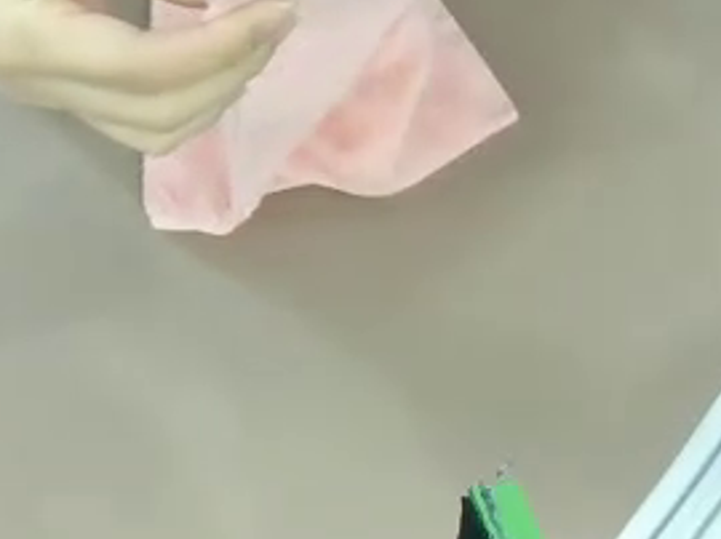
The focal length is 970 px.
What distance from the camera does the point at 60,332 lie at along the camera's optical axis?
1.927 ft

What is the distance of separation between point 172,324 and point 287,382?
8.0cm

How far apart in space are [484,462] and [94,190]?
11.84 inches

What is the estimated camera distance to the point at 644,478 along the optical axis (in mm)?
590

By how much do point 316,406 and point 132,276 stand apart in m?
0.14

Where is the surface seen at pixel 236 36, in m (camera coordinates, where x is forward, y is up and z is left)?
(0.330, 0.082, 0.042)

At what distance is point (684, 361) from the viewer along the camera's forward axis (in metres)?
0.60

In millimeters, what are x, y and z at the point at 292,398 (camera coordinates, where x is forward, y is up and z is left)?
(588, -79, 41)

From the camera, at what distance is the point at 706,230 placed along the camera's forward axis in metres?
0.62

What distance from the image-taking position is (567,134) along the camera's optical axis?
0.63 meters

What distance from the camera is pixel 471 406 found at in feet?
1.94

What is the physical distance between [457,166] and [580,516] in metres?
0.23

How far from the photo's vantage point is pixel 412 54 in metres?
0.60

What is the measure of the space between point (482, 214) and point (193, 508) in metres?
0.26

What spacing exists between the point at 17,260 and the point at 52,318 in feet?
0.15

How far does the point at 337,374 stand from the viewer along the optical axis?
0.59 m

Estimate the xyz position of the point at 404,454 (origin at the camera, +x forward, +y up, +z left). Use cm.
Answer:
(58.5, -11.3, -2.9)

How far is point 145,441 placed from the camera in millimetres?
578
